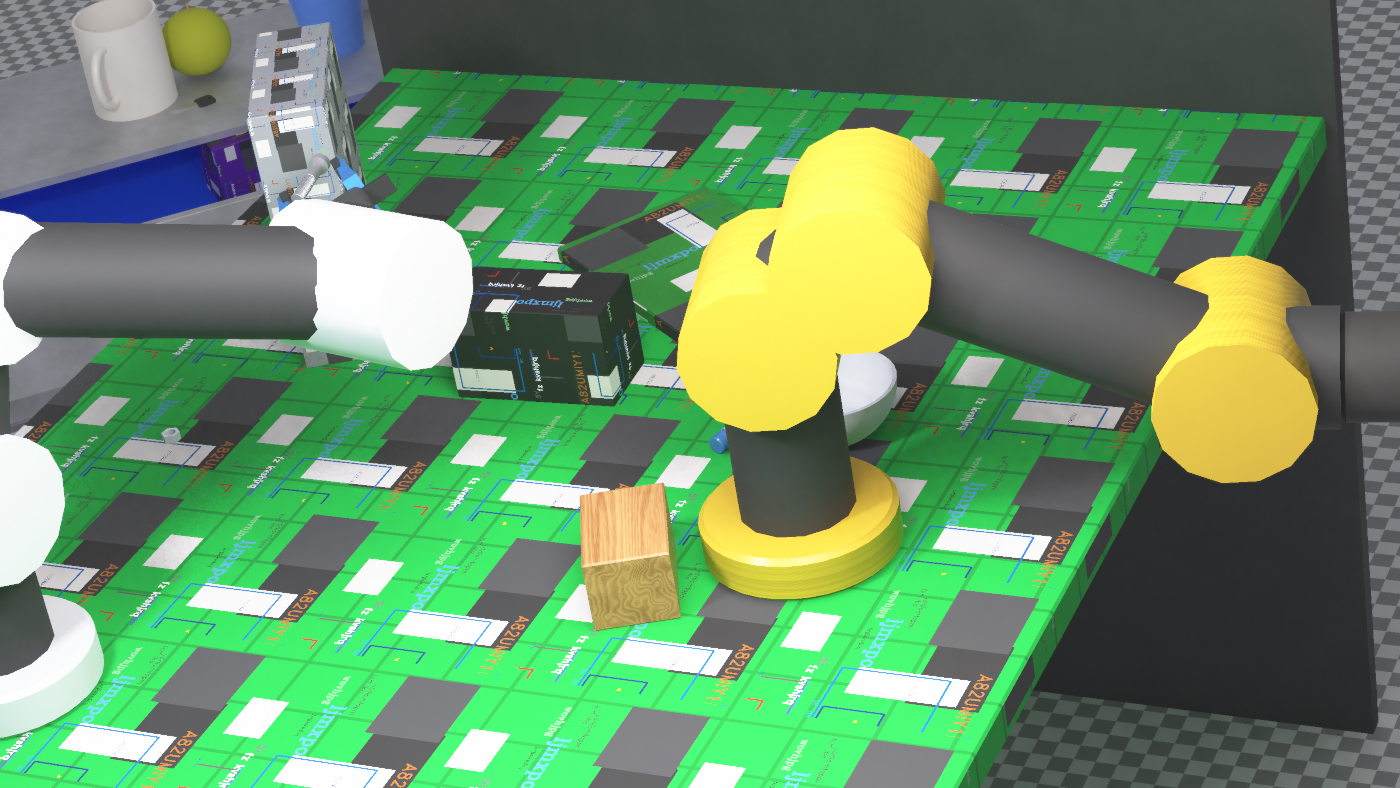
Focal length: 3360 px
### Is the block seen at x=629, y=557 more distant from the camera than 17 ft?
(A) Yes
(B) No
B

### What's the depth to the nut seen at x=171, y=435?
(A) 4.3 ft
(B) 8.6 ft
B

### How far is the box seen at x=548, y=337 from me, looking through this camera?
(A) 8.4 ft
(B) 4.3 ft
A

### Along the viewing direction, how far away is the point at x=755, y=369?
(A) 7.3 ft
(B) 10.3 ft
A

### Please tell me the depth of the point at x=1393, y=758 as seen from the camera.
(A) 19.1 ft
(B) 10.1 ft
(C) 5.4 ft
B

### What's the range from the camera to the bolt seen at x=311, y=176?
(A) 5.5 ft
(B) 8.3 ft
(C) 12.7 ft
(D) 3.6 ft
B

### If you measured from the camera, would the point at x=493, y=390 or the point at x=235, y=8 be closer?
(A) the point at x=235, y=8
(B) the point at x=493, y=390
B

